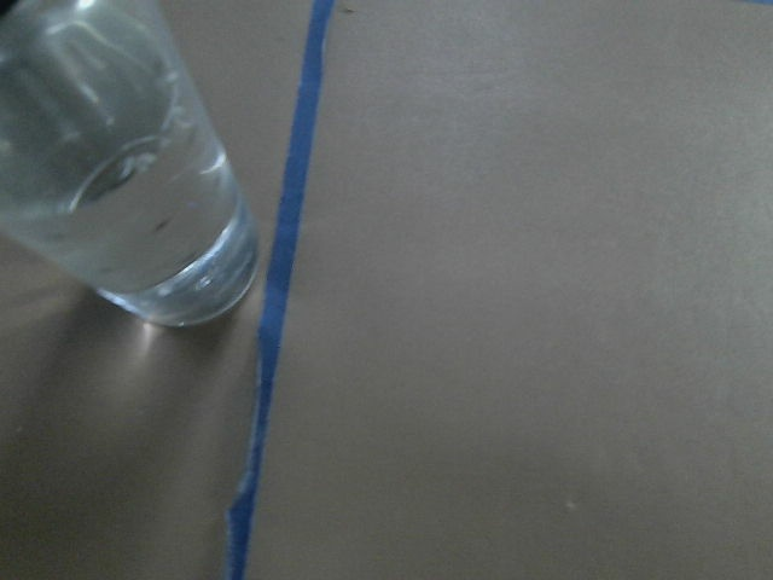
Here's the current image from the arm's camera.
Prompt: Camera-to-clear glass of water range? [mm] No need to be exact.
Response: The clear glass of water appears at a camera distance of 129 millimeters.

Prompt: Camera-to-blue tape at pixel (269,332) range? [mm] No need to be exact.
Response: From where the picture was taken, the blue tape at pixel (269,332) is about 221 millimeters away.

